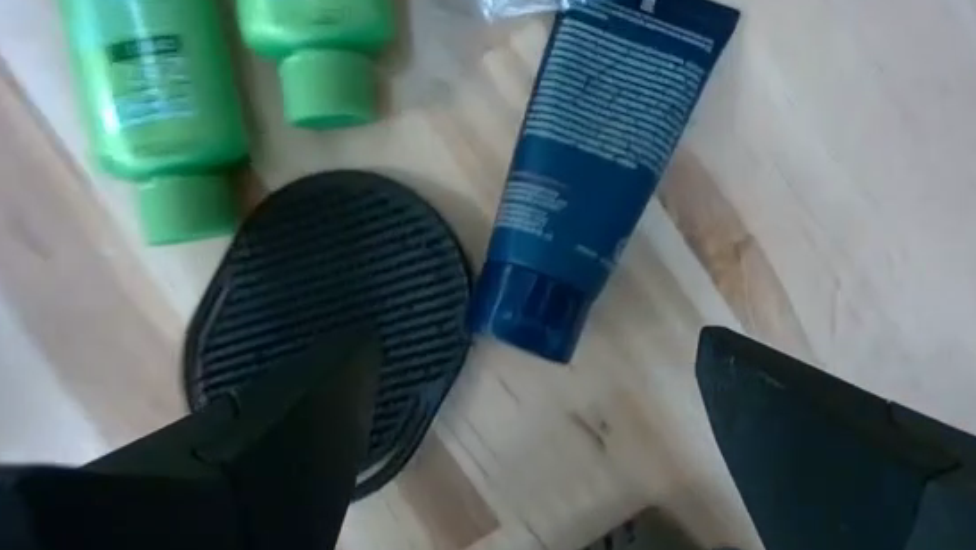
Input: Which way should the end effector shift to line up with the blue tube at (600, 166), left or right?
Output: right
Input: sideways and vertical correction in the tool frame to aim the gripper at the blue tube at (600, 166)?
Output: right by 0.018 metres; up by 0.028 metres
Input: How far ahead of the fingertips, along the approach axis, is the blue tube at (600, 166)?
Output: about 0.046 metres
